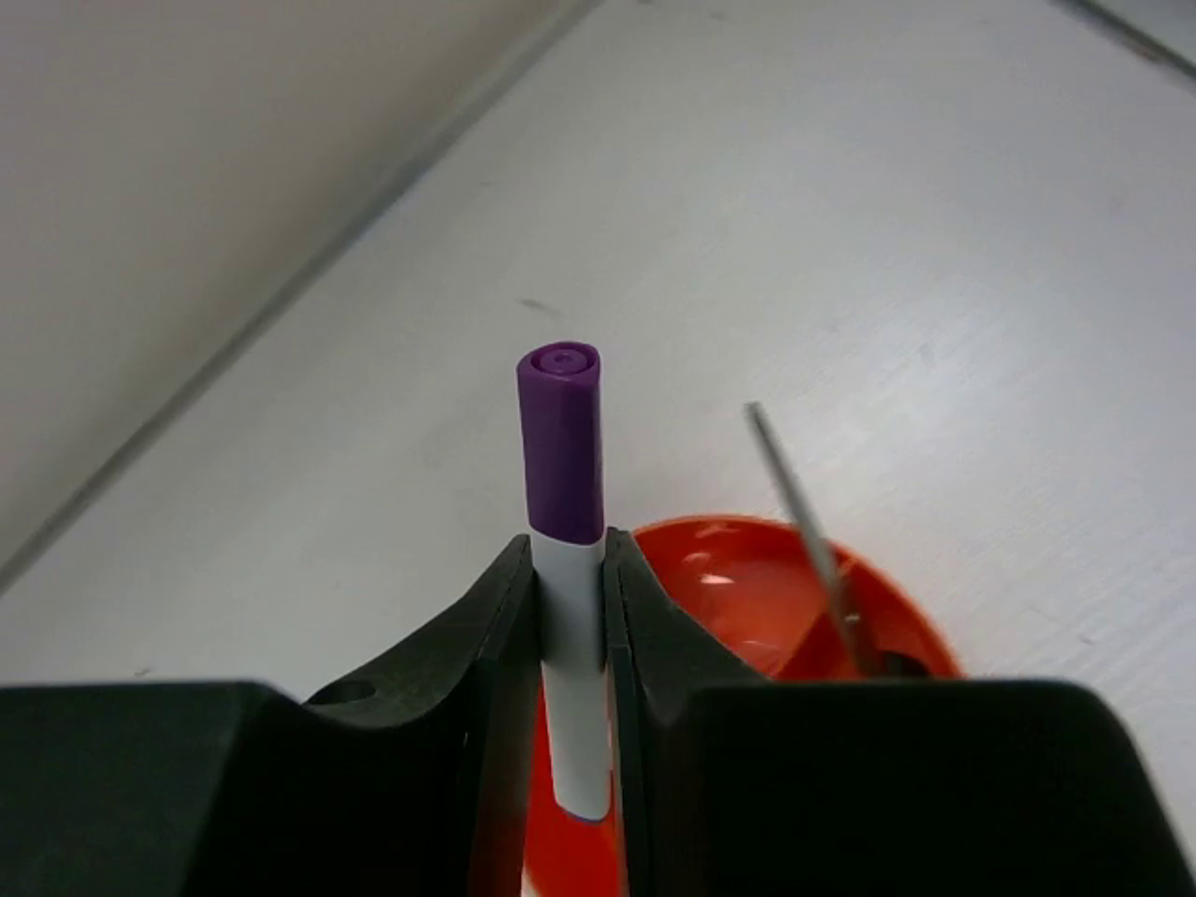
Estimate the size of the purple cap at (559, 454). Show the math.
Actual size ≈ 3.1 cm
Endpoints: (557, 342), (562, 540)
Size in the image = √((562 − 557)² + (540 − 342)²) = 198 px
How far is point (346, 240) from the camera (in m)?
0.446
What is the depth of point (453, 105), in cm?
43.8
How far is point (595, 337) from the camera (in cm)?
37.0
